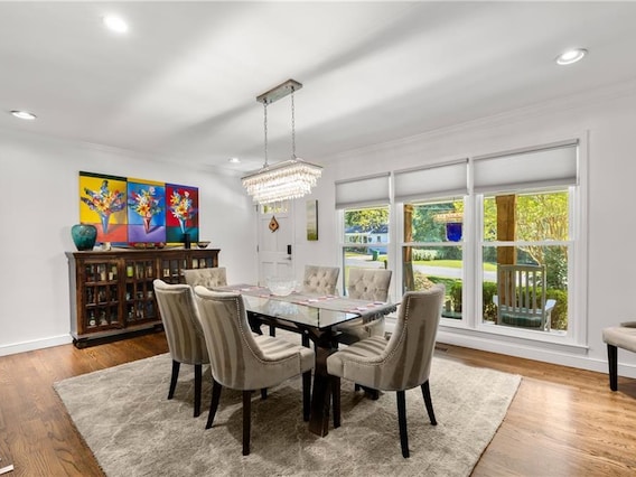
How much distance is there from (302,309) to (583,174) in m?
2.85

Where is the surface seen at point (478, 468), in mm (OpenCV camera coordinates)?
(884, 1260, 1772)

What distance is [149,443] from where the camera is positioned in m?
2.07

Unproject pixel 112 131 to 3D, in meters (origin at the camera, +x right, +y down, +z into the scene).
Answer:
(-2.34, -1.22, 3.87)

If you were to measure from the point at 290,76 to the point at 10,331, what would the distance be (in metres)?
4.19

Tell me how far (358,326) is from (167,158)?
13.0 feet

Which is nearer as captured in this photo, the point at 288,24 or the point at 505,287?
the point at 288,24

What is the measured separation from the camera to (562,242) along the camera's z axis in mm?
3143

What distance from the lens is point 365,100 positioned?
9.81ft

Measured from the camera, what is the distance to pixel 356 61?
232 cm

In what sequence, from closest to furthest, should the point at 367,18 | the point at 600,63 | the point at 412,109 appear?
the point at 367,18
the point at 600,63
the point at 412,109

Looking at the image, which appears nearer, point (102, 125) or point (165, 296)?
point (165, 296)

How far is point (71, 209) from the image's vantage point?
14.0 feet

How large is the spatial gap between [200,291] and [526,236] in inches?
128

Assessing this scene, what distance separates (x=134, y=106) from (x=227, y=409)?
2781mm

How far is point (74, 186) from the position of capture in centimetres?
429

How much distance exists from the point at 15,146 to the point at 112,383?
3.00m

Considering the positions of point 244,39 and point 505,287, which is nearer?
point 244,39

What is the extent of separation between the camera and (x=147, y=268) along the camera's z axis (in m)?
4.53

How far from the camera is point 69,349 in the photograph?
13.0 feet

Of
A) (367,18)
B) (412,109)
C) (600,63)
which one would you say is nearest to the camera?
(367,18)

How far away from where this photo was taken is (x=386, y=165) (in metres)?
4.34

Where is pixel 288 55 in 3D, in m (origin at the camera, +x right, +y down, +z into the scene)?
(-0.20, -1.24, 2.25)
